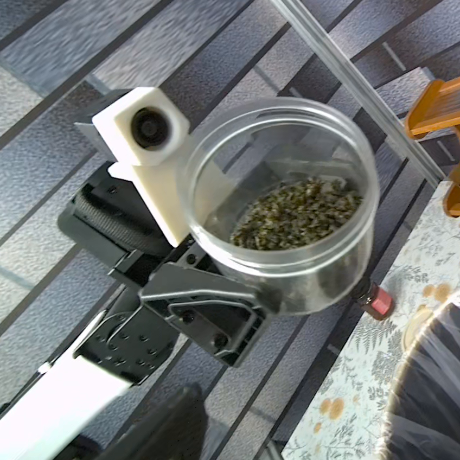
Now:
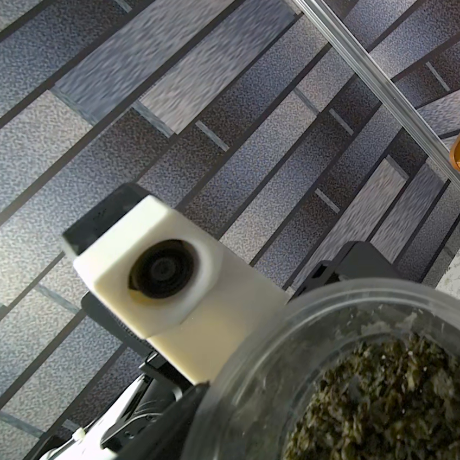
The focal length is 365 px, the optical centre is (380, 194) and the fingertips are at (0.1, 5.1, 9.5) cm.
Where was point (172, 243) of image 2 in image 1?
[155, 111]
